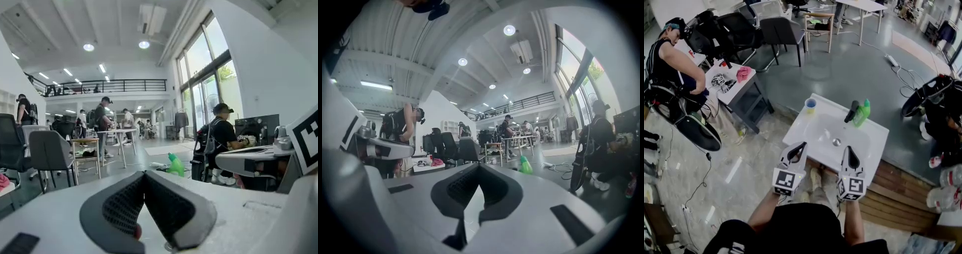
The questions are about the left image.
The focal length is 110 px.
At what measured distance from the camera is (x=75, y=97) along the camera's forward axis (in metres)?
4.703

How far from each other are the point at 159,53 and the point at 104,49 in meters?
3.289

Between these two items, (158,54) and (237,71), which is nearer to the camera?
(237,71)

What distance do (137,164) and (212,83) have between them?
3.388m

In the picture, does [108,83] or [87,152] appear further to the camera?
[108,83]

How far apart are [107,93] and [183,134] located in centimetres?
428.9

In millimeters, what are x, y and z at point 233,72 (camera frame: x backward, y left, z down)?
(-2629, -2090, -1422)

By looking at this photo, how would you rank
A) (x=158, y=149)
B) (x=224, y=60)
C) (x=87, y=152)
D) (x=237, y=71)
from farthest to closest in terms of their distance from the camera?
(x=158, y=149) > (x=224, y=60) > (x=237, y=71) > (x=87, y=152)

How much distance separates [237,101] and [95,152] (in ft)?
11.234

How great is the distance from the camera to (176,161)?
47.4cm

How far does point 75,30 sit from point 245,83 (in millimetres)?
7264

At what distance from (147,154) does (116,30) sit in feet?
19.763

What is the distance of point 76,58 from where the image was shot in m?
4.612

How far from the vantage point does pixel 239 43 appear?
1.888 metres

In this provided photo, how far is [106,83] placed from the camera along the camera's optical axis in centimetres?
556.6

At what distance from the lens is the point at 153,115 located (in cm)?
645.4

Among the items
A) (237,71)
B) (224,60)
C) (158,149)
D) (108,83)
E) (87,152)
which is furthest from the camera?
(108,83)

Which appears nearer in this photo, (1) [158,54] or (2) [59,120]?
(2) [59,120]

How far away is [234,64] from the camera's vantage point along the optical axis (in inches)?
85.30

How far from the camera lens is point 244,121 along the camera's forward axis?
1.611 metres

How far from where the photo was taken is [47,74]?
4.443 meters

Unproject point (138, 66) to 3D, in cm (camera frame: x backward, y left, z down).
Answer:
(-587.6, 116.5, -356.6)

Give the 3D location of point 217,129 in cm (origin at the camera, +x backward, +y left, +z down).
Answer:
(-144.3, -78.4, 4.1)
